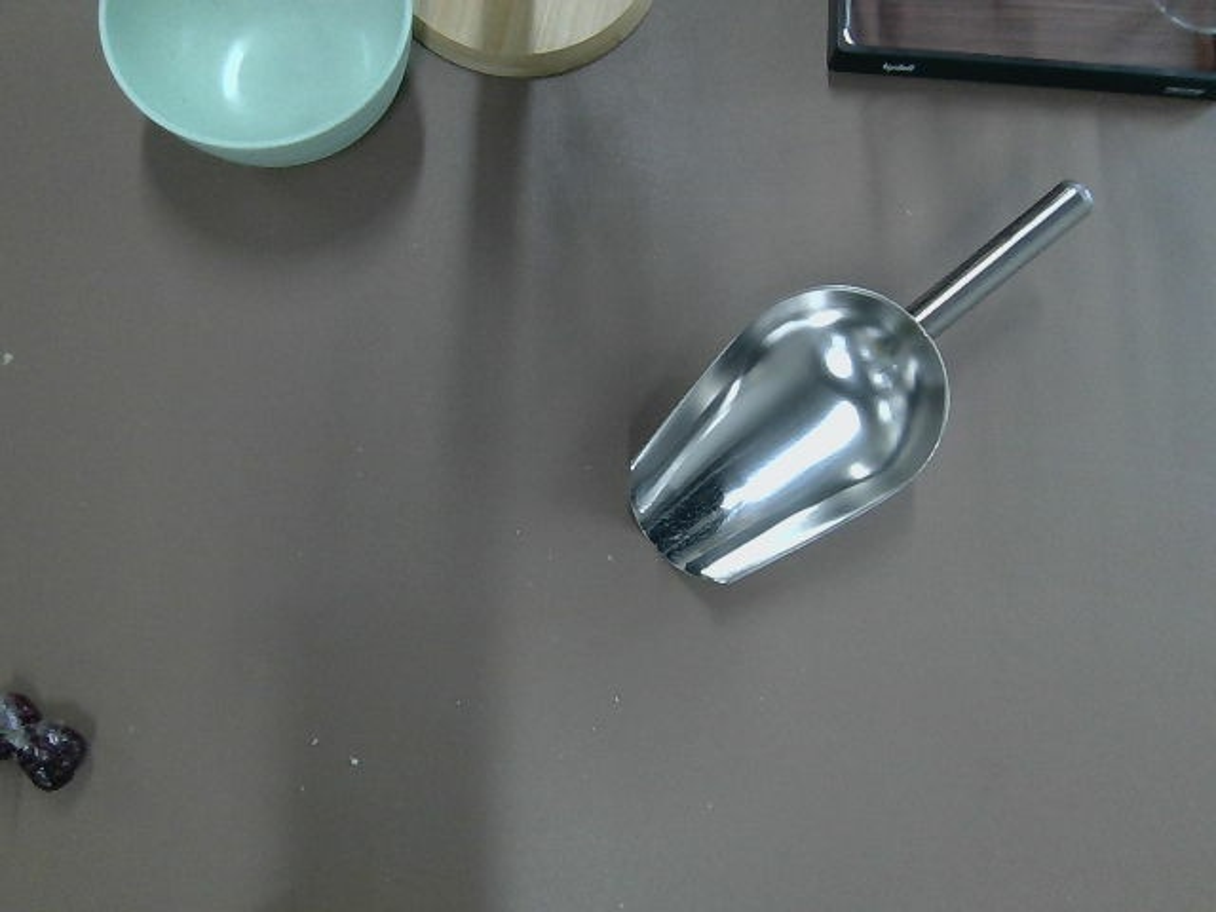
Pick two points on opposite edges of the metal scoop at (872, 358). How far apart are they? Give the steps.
Actual size: about 20.7 cm
Edges: (670, 561), (1003, 228)
Apparent size = sqrt((1003 - 670)^2 + (561 - 228)^2) = 471 px
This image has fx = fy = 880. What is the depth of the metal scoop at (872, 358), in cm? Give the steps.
Depth = focal length * actual size / apparent size = 880 * 20.7 / 471 = 38.7 cm
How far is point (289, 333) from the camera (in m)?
0.42
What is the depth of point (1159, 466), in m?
0.42
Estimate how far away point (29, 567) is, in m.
0.39
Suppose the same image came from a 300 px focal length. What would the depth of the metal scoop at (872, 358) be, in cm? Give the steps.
Depth = focal length * actual size / apparent size = 300 * 20.7 / 471 = 13.2 cm
